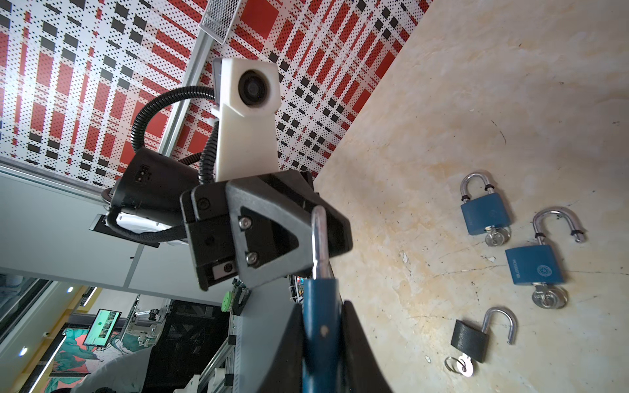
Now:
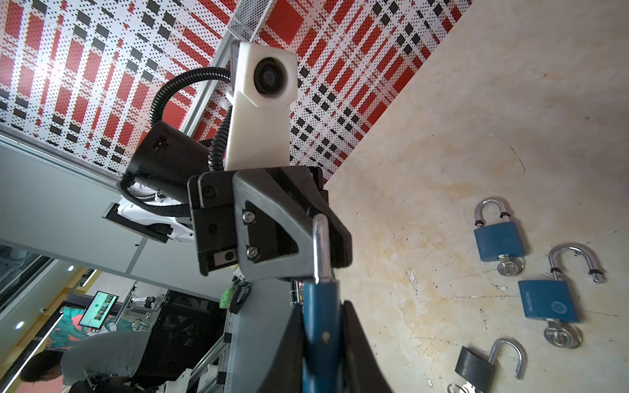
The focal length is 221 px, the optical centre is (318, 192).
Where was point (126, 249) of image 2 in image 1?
[121, 262]
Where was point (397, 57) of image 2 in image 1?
[376, 43]
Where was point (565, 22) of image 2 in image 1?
out of view
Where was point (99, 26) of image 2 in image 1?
[67, 35]
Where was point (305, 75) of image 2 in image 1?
[285, 68]
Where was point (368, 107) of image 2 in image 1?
[352, 96]
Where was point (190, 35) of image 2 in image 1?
[163, 38]
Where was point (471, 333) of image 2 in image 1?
[464, 306]
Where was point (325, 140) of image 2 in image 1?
[312, 134]
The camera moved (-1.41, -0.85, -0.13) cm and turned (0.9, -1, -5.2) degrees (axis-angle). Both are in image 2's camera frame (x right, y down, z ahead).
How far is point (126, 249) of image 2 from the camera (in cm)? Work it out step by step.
In image 1: (121, 262)
Lens distortion: small
With the camera's turn undone = (121, 262) rotated by (-0.9, 1, 5.2) degrees = (121, 247)
Disparity in x = 121 - 126 = -5 px, too small to triangulate
Estimated depth ≈ 80.2 cm
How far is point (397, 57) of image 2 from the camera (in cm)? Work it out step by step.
In image 1: (376, 43)
Lens distortion: small, but non-square pixels can throw off triangulation
Estimated depth ≈ 63.3 cm
